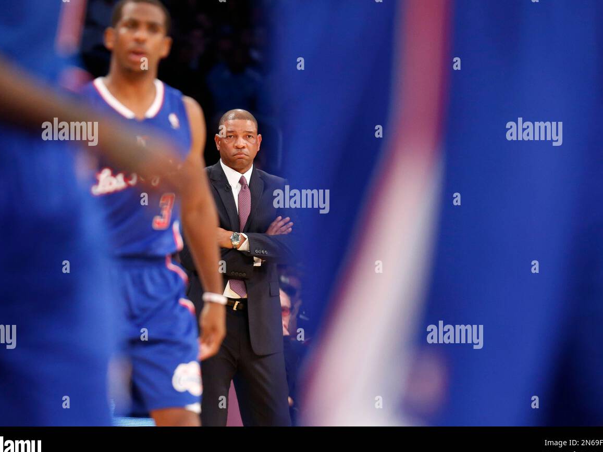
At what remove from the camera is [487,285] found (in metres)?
6.86

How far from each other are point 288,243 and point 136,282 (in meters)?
0.75

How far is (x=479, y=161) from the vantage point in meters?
6.88

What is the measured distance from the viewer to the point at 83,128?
21.2 feet

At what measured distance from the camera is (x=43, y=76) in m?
6.42

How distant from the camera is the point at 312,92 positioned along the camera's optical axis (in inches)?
266

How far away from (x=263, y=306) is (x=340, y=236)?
0.51 metres

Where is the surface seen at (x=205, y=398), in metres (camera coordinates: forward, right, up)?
(6.54, -0.44, -0.78)

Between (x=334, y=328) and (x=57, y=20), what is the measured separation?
1.90 metres

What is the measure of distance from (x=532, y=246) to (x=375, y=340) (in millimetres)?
888

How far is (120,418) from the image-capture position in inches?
255

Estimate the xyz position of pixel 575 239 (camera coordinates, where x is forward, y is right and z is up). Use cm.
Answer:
(689, 131, -6)

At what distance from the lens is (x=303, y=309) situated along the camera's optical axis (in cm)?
668

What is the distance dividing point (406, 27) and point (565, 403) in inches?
77.3

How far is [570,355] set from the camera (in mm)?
6927

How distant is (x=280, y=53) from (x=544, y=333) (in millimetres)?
1835

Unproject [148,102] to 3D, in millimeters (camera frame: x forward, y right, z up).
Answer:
(6581, -698, 566)

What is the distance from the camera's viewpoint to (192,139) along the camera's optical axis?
6648 millimetres
